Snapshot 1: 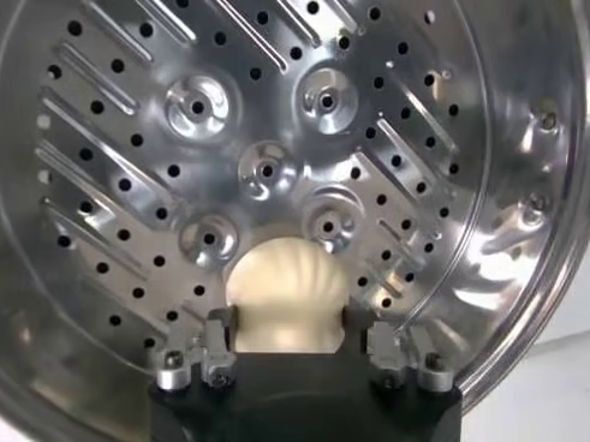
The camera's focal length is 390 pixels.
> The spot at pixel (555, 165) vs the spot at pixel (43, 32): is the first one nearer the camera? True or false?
False
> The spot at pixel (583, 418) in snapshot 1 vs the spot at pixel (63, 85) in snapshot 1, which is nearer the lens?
The spot at pixel (63, 85) in snapshot 1
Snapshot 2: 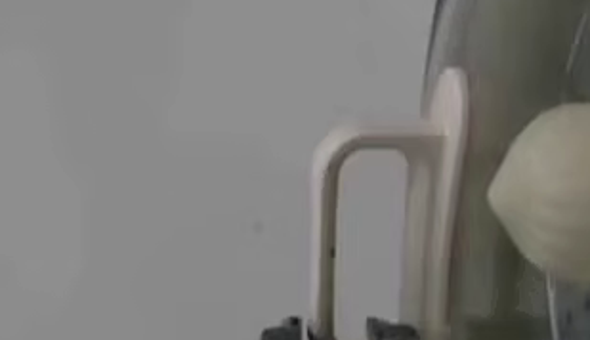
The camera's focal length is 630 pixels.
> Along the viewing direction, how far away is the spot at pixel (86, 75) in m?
0.495 m
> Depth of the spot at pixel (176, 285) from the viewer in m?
0.540 m
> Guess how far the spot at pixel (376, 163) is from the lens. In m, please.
0.524 m
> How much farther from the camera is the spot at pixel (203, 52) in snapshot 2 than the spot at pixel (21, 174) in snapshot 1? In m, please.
0.306 m
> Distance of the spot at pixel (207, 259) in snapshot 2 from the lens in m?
0.532 m
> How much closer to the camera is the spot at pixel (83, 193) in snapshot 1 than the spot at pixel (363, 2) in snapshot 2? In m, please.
0.285 m
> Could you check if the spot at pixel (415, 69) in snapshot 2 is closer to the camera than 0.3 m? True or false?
False
